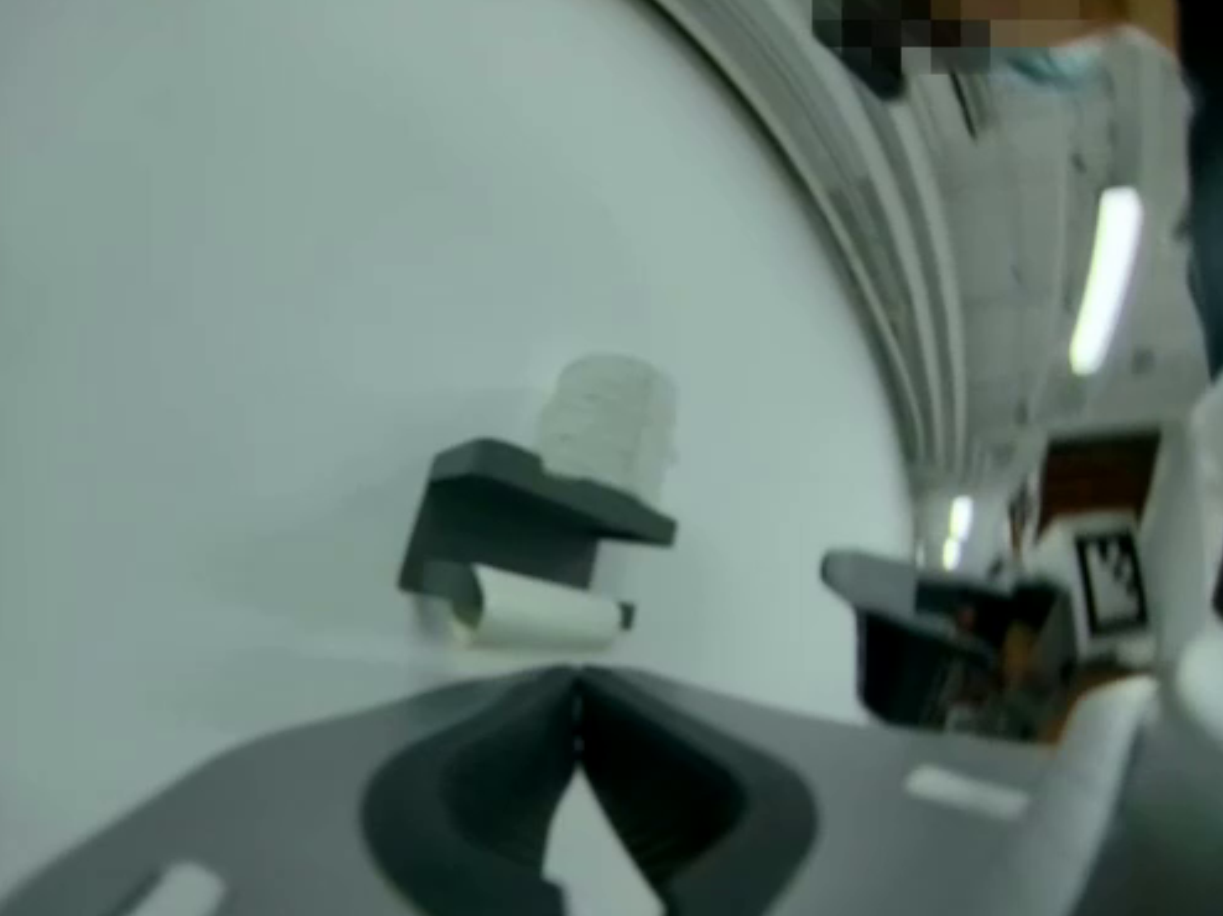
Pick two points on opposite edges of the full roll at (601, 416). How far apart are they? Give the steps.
Physical size ≈ 9.3 cm
Edge pixels: (550, 400), (673, 440)
Apparent size = √((673 - 550)² + (440 - 400)²) = 129 px
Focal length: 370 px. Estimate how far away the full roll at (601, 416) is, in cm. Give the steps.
Distance = focal length × physical size / apparent size = 370 × 9.3 / 129 = 26.7 cm
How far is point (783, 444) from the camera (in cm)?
60.1
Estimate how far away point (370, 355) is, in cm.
23.7
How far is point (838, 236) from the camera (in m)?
0.953
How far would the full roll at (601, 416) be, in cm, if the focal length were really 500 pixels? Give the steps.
Distance = focal length × physical size / apparent size = 500 × 9.3 / 129 = 36.0 cm
